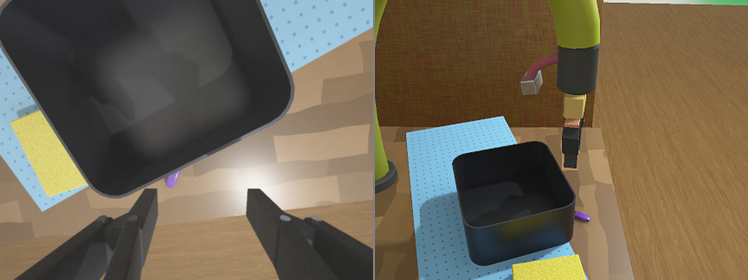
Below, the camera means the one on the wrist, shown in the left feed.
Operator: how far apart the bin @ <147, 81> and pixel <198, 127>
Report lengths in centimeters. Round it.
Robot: 9 cm
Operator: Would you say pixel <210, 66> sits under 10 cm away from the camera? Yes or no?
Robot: No
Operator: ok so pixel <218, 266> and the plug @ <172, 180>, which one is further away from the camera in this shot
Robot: Pixel <218, 266>
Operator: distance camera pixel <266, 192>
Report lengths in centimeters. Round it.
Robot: 25 cm
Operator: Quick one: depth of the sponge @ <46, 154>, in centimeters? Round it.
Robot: 23 cm
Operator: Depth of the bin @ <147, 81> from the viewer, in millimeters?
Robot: 229 mm
